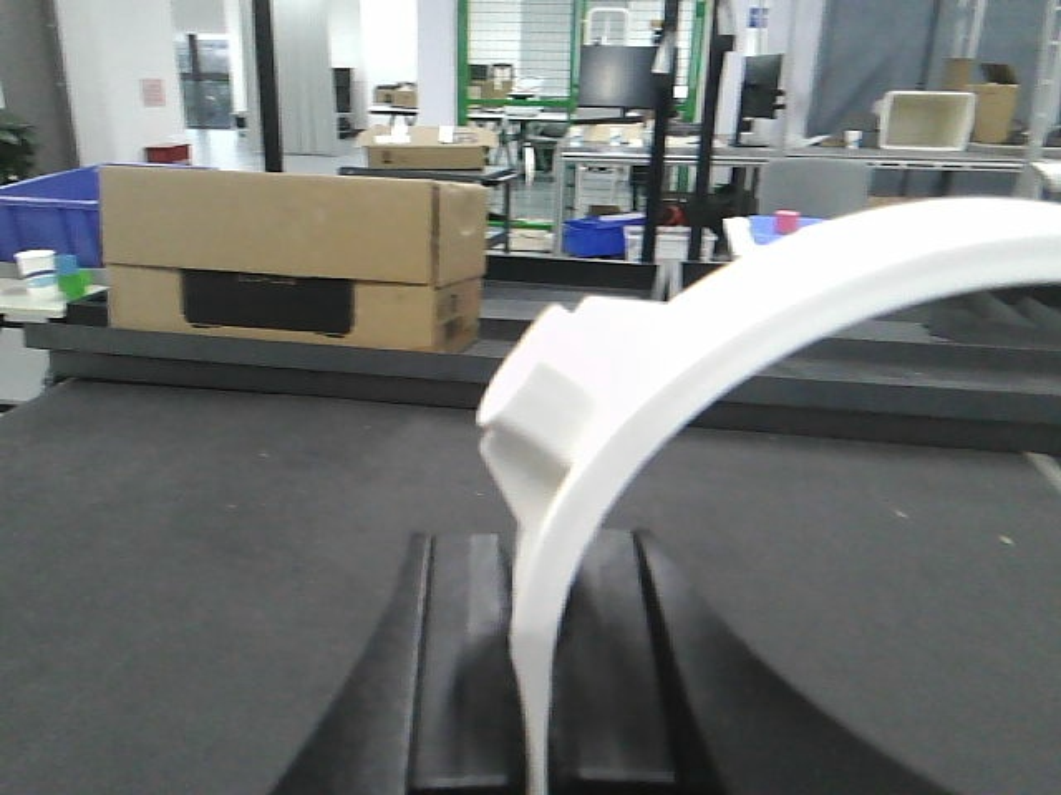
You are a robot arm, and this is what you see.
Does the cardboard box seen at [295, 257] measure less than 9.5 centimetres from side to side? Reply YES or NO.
NO.
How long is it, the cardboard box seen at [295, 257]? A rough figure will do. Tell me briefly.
53 centimetres, roughly.
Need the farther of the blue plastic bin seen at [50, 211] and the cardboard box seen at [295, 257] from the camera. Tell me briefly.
The blue plastic bin is further away.
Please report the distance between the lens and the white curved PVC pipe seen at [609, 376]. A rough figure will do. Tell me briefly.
The camera is 9 centimetres from the white curved PVC pipe seen at [609, 376].
